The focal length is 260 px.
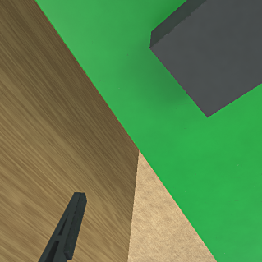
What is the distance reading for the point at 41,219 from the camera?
60.2 cm

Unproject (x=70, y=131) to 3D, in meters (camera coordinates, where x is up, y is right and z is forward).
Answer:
(-0.005, -0.184, 0.841)

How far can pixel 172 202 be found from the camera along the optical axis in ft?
5.553

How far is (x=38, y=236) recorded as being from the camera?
577 mm

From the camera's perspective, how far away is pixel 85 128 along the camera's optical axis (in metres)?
0.927

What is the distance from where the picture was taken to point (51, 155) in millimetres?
717

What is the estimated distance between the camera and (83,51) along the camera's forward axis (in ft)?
1.017

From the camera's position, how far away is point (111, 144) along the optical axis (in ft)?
3.455

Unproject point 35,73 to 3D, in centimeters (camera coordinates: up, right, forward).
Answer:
(16.3, -27.2, 79.9)

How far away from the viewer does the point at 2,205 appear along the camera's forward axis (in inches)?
21.04

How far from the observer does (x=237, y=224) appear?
0.466 m
